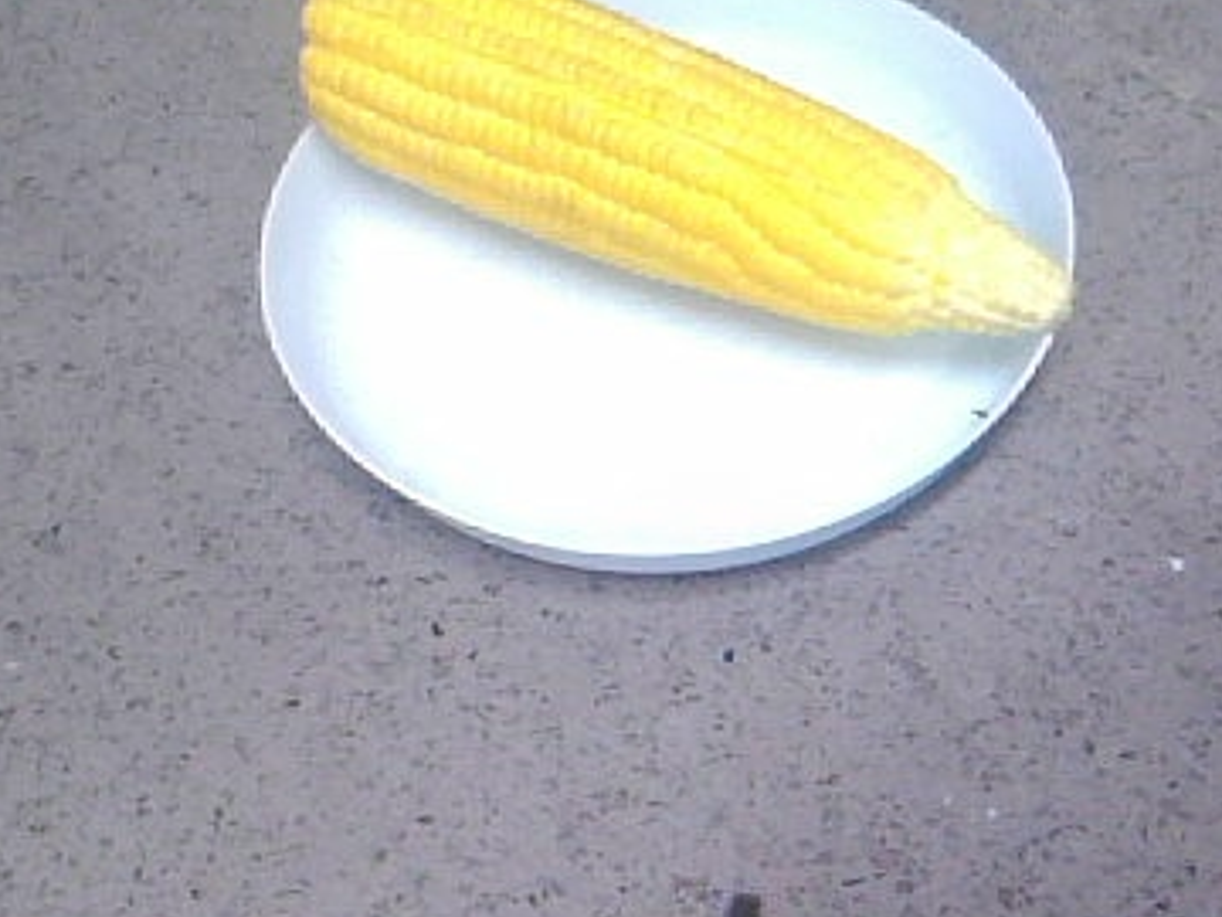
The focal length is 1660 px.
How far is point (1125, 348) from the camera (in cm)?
37.5
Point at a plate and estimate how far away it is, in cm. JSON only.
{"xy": [578, 412], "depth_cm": 37.0}
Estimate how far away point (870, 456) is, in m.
0.36
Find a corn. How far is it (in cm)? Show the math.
Pixel: (466, 76)
Opposite edges: (308, 13), (1051, 321)
Apparent size = √((1051 − 308)² + (321 − 13)²) = 804 px
True size ≈ 17.6 cm
Distance from the camera = focal length × true size / apparent size = 1660 × 17.6 / 804 = 36.3 cm
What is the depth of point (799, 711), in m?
0.33
